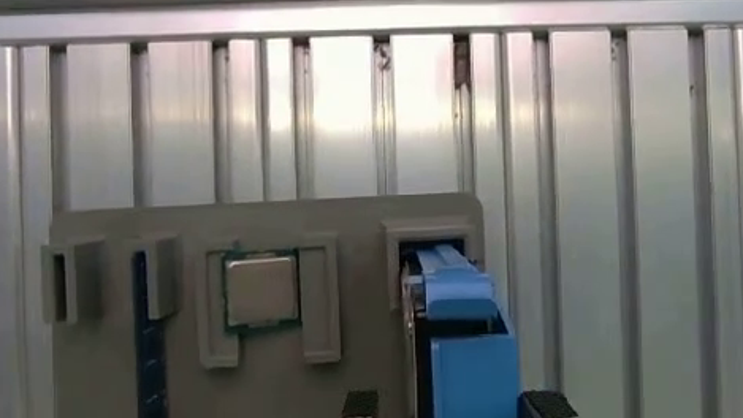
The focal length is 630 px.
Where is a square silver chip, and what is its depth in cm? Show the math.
Position in the image: (260, 293)
Endpoints: (259, 253), (264, 326)
Size in the image = sqrt((264 - 259)^2 + (326 - 253)^2) = 73 px
True size: about 3.4 cm
Distance = focal length * true size / size in the image = 630 * 3.4 / 73 = 29.3 cm
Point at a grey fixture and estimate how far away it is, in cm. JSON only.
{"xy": [100, 225], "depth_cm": 29.8}
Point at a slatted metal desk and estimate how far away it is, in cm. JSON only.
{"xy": [701, 266], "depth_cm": 31.8}
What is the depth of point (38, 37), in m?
0.307
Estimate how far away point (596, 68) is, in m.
0.317
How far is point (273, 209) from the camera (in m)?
0.301
